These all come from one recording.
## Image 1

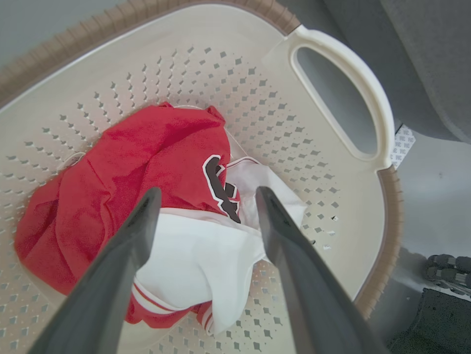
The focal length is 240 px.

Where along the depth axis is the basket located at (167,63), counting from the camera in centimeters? 15.1 cm.
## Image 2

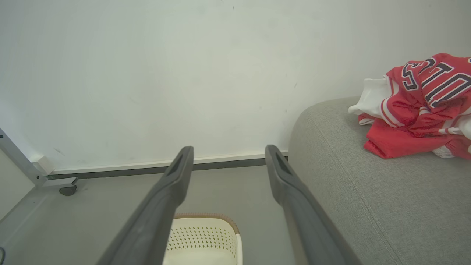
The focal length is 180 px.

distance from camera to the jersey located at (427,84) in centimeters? 26.1 cm.
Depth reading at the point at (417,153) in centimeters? 28.0 cm.
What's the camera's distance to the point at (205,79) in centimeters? 62.3 cm.
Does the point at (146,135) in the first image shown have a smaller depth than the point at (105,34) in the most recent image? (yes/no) Yes.
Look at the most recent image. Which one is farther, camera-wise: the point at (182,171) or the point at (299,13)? The point at (299,13).
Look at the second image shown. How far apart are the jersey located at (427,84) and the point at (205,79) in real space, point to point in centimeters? 55.6 cm.
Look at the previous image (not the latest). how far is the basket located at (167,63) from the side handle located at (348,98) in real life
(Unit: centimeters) 30.5 cm.
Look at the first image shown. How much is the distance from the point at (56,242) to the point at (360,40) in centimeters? 36.6 cm.
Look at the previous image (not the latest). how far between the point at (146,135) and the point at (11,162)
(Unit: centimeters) 9.0 cm.
